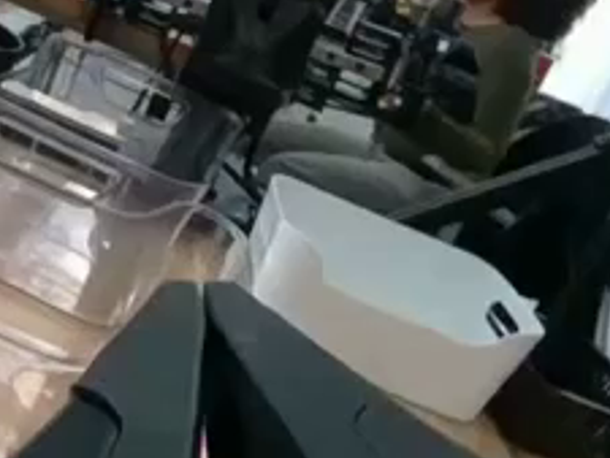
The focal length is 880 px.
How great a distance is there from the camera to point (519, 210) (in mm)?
809

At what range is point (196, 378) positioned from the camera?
78 millimetres

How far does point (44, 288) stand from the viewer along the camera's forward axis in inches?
21.17

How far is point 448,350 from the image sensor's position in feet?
2.102

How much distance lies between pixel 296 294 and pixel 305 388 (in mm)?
543

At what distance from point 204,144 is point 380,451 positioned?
0.712 meters

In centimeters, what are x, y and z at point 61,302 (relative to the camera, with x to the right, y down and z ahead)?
(-15.1, 4.6, 53.0)

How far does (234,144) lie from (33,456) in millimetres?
744

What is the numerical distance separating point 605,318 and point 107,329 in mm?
466

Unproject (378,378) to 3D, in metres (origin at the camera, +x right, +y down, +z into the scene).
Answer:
(0.048, 0.104, 0.647)

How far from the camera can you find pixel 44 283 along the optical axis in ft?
1.776

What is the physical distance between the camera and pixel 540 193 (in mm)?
801

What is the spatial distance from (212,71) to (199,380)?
0.701 meters

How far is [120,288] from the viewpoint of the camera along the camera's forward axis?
59.1 cm

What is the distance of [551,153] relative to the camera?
0.814 metres

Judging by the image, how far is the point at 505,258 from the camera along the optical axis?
83.4 centimetres

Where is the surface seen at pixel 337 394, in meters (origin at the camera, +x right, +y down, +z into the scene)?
(0.002, 0.014, 0.076)

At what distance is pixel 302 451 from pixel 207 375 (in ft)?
0.068
